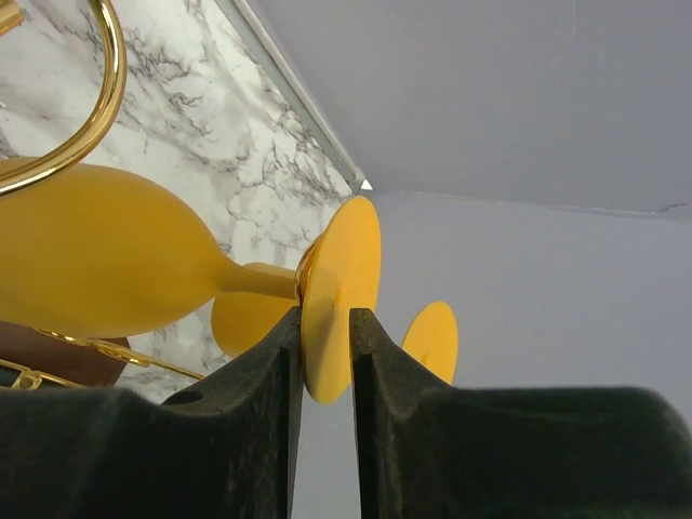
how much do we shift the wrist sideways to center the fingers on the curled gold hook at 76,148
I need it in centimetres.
Left: 5.2 centimeters.
